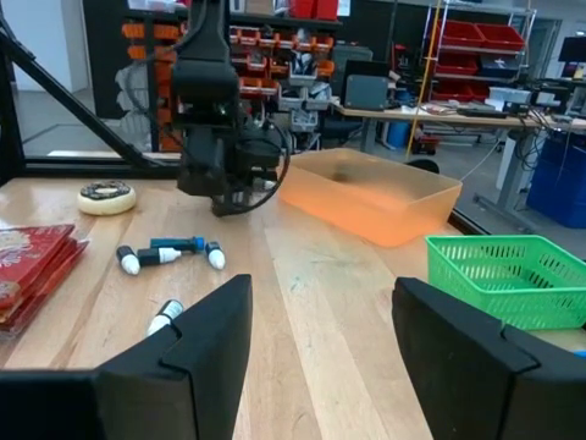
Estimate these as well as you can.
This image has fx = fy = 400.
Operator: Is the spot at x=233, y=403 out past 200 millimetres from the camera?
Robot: No
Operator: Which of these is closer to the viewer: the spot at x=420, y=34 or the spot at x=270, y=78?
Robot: spot at x=270, y=78
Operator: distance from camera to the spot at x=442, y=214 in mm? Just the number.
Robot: 605
